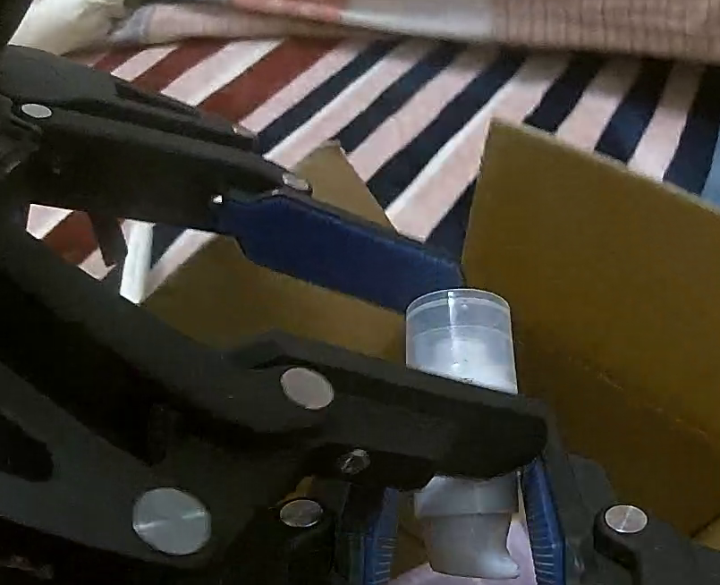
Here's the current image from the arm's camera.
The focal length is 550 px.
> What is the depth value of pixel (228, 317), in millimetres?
165 mm
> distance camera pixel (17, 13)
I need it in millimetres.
83 mm
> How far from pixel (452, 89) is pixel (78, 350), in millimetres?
481 mm
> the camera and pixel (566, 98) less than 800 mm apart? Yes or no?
yes
